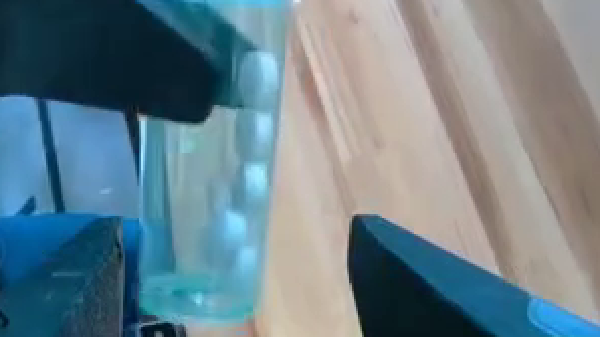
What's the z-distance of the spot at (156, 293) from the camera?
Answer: approximately 0.106 m
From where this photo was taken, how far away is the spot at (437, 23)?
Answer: approximately 0.473 m
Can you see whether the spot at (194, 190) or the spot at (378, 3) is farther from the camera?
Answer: the spot at (378, 3)
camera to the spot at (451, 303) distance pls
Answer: approximately 0.080 m
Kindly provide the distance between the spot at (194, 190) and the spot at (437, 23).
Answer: approximately 0.400 m
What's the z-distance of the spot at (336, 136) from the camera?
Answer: approximately 0.524 m
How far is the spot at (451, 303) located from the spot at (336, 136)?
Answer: approximately 0.446 m
